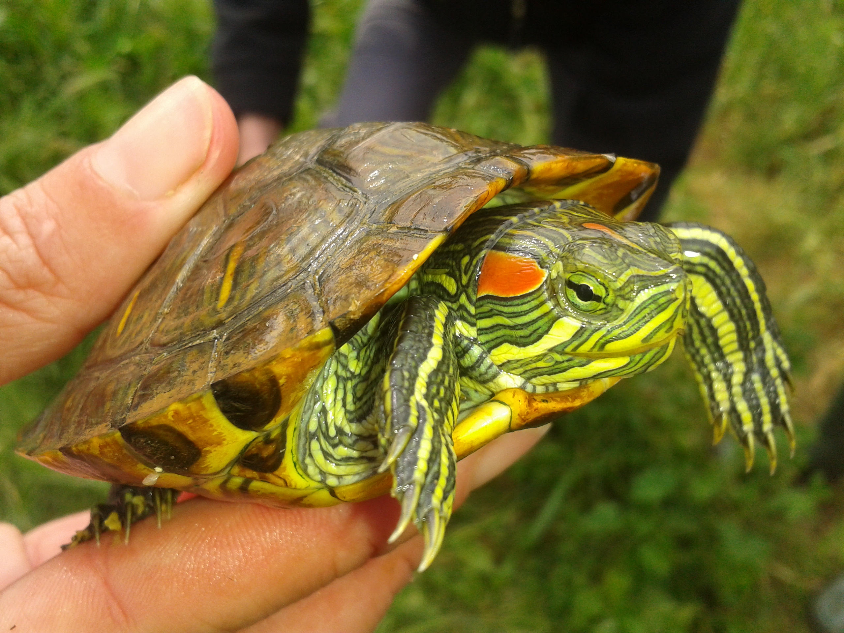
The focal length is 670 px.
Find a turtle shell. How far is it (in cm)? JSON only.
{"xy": [298, 270], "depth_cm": 10.4}
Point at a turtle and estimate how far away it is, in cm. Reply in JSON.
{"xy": [403, 324], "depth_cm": 10.6}
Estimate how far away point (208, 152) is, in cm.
13.6
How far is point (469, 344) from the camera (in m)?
0.114
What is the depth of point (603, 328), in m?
0.105
